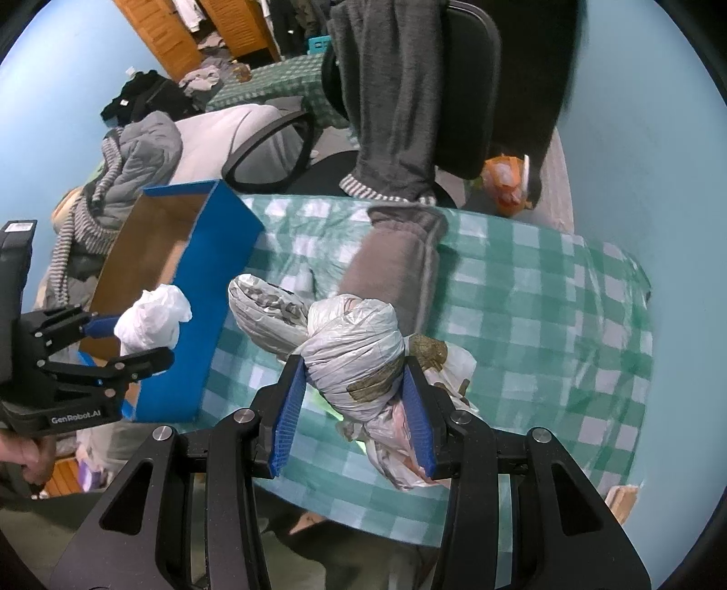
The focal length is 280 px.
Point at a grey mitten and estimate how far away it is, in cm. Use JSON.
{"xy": [395, 265], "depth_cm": 24.6}
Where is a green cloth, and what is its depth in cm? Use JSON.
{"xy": [549, 310], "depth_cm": 25.5}
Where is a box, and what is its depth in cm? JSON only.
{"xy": [190, 236], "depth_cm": 26.9}
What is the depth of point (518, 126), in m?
0.741
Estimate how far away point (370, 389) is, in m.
0.104
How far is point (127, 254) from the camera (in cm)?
36.5
